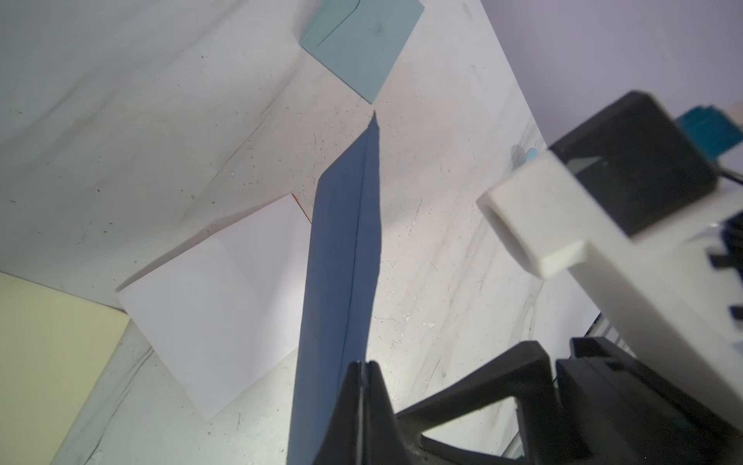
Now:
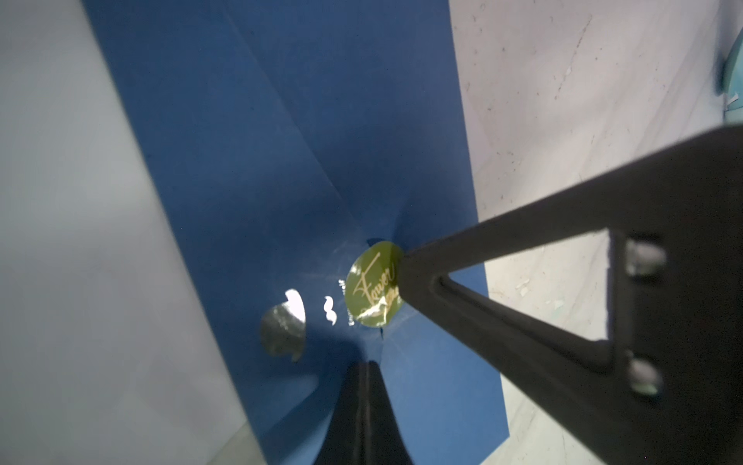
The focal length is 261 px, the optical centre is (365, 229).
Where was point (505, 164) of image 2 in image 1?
[387, 265]
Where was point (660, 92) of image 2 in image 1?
[478, 216]
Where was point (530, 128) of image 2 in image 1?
[397, 249]
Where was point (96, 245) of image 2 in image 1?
[256, 306]
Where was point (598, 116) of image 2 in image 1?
[436, 236]
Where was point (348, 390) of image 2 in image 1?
on the gripper
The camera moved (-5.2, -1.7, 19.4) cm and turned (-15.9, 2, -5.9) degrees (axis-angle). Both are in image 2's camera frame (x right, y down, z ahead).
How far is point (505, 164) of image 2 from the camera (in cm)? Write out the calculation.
Same point in image 1: (387, 265)
Lens distortion: small
With the camera's turn undone = (387, 265) rotated by (15.9, -2, 5.9) degrees = (378, 194)
Parallax in x = 378 - 505 = -127 px
Pixels from centre = 378 - 365 = 13 px
Depth = (focal length * move right - pixels from centre * move ahead) / parallax = (261 * (-5.2) - 13 * 19.4) / (-127) = (-1357.2 - 252.2) / (-127) = -1609.4 / (-127) = 12.7 cm
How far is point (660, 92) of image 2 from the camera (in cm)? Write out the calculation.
Same point in image 1: (478, 216)
Lens distortion: small, but non-square pixels can throw off triangulation
Estimated depth ≈ 19.2 cm
